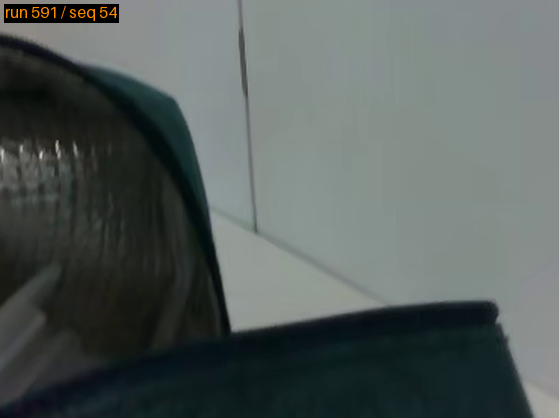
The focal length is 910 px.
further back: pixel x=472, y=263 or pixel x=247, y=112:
Pixel x=247, y=112.
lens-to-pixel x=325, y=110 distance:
19 inches.
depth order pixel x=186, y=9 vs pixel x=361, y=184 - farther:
Pixel x=186, y=9.
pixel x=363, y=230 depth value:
20 inches.
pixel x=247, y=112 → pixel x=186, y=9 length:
3 inches.
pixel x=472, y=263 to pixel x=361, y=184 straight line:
3 inches.
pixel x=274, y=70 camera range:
20 inches.
